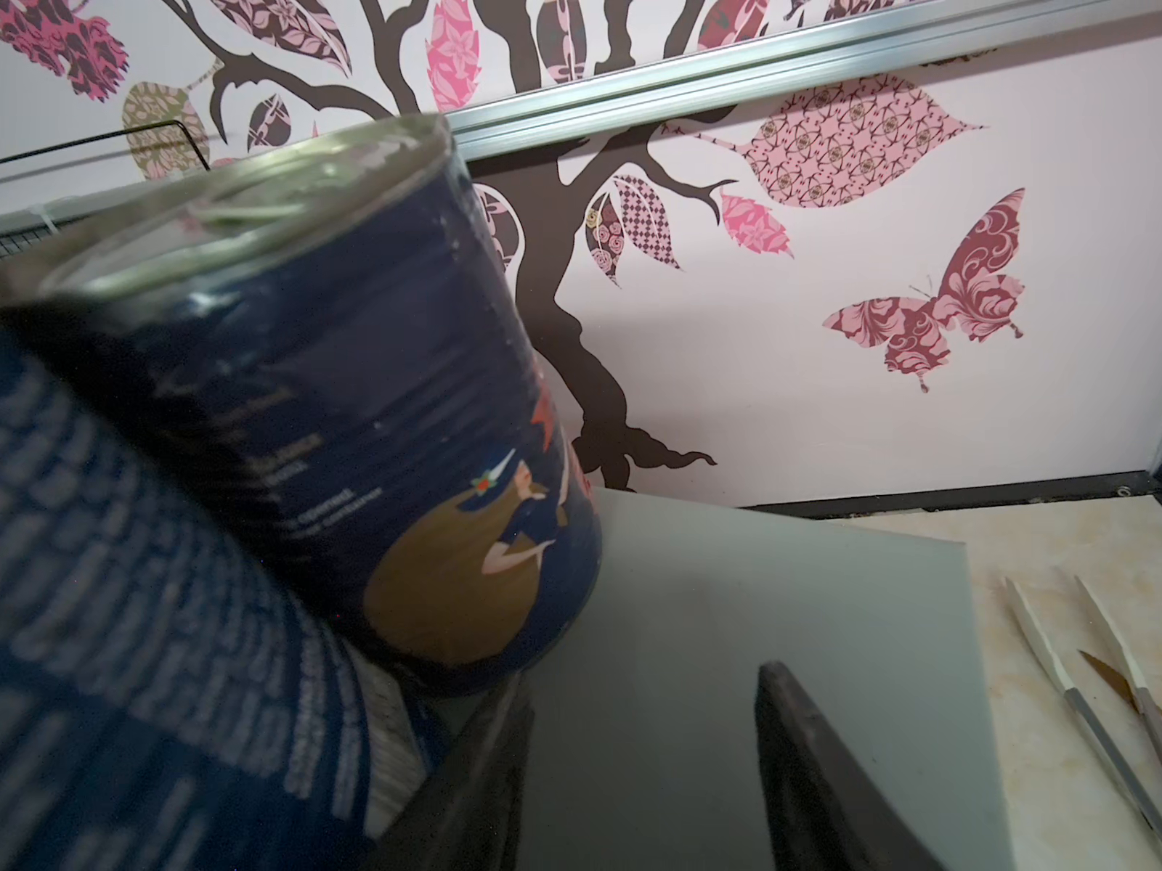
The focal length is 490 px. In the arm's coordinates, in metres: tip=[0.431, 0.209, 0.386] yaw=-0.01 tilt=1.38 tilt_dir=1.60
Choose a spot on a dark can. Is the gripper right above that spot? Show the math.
Dark can: at (284, 316)
Going straight down, the gripper lands at: (655, 740)
Gap right in the picture ≈ -0.030 m
Gap up in the picture ≈ 0.015 m
Picture right, in the arm's axes = (cos(yaw), sin(yaw)) = (cos(-0.01), sin(-0.01)) = (1.000, -0.010)
Picture up, in the arm's axes = (-sin(yaw), cos(yaw)) = (0.010, 1.000)
Move = gap right * picture right + gap up * picture up = -0.030 * (1.000, -0.010) + 0.015 * (0.010, 1.000) = (-0.030, 0.015) m
Target = tip + move = (0.431, 0.209) + (-0.030, 0.015) = (0.401, 0.224) m
Length of the move = sqrt((-0.030)^2 + 0.015^2) = 0.034 m
Lined up (within 0.02 m)? 0.034 >= 0.02, so no
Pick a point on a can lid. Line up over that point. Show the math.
Can lid: at (289, 197)
Going straight down, the gripper lands at: (655, 740)
Gap right in the picture ≈ -0.030 m
Gap up in the picture ≈ 0.029 m
Picture right, in the arm's axes = (cos(yaw), sin(yaw)) = (cos(-0.01), sin(-0.01)) = (1.000, -0.010)
Picture up, in the arm's axes = (-sin(yaw), cos(yaw)) = (0.010, 1.000)
Move = gap right * picture right + gap up * picture up = -0.030 * (1.000, -0.010) + 0.029 * (0.010, 1.000) = (-0.030, 0.029) m
Target = tip + move = (0.431, 0.209) + (-0.030, 0.029) = (0.401, 0.238) m
Length of the move = sqrt((-0.030)^2 + 0.029^2) = 0.042 m
Lined up before moving (within 0.02 m)? 0.042 >= 0.02, so no
